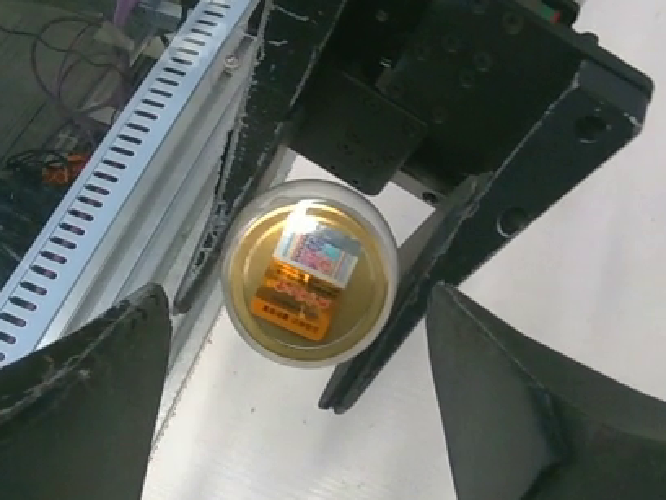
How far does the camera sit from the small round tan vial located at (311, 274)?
The depth is 144mm.
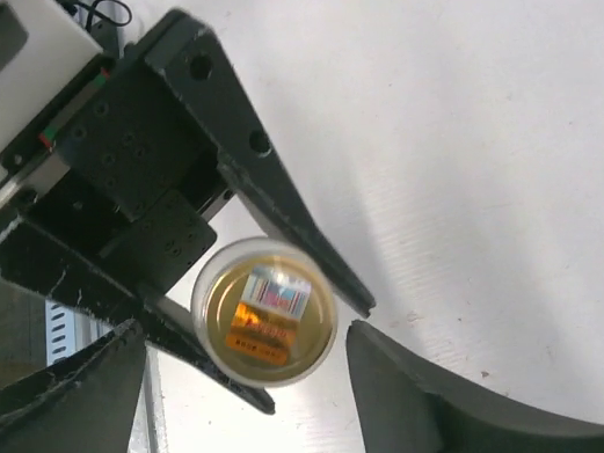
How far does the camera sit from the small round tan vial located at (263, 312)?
The depth is 127mm.
